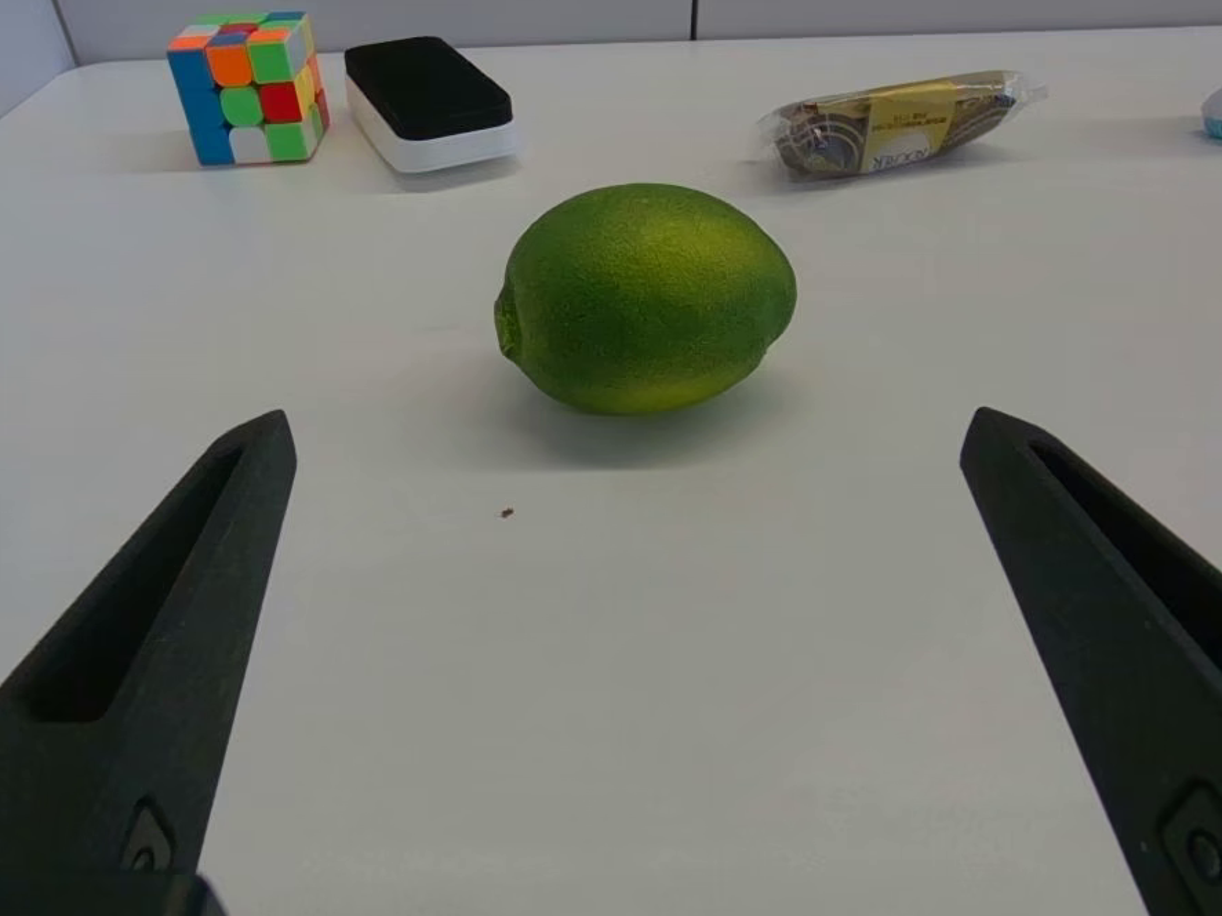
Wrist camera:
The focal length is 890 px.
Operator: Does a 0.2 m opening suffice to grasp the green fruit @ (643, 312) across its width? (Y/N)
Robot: Y
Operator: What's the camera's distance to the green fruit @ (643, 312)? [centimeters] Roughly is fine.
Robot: roughly 24 cm
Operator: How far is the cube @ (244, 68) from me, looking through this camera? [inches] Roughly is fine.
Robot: roughly 16 in
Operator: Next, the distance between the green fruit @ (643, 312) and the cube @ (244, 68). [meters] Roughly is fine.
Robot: roughly 0.28 m
